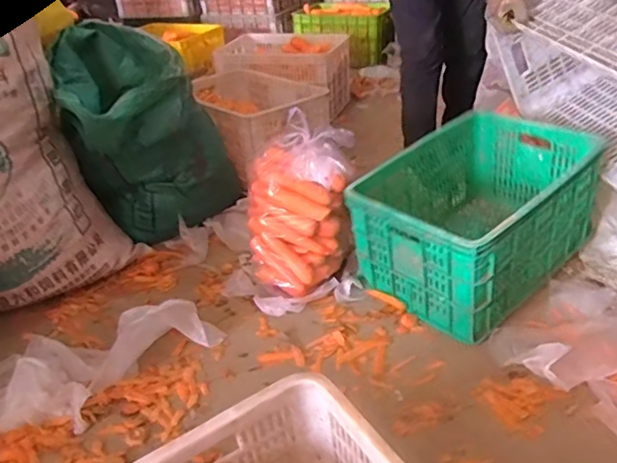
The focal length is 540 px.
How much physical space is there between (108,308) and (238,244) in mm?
365

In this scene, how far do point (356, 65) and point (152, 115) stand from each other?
5.381 feet

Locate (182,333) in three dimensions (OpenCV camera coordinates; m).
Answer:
(-0.264, 0.212, 1.135)

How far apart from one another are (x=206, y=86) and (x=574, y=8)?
1.222 metres

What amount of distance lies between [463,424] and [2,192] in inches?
40.16

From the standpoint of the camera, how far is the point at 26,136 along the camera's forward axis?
117.6 cm

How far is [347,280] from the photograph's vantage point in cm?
125.3

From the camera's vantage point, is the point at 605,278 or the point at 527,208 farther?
the point at 605,278

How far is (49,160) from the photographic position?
123.5cm

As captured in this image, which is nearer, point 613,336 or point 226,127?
point 613,336

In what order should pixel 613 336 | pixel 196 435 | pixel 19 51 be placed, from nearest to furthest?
pixel 196 435 < pixel 613 336 < pixel 19 51

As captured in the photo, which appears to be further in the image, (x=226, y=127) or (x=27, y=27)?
(x=226, y=127)

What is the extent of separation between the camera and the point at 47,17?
4.748 feet

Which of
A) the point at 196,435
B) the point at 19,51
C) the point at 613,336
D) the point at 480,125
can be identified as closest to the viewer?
the point at 196,435

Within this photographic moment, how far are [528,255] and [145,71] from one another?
105.8 cm

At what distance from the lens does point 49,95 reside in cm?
122.2

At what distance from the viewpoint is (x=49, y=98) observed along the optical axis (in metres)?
1.225

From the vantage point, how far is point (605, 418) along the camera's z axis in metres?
0.893

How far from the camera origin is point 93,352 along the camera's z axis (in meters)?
1.088

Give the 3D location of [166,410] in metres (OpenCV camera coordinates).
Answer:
(-0.262, 0.329, 1.001)

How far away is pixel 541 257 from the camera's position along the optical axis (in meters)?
1.122

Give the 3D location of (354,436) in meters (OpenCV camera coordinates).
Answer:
(0.053, 0.240, 0.637)

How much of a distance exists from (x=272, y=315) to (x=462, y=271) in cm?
42.2
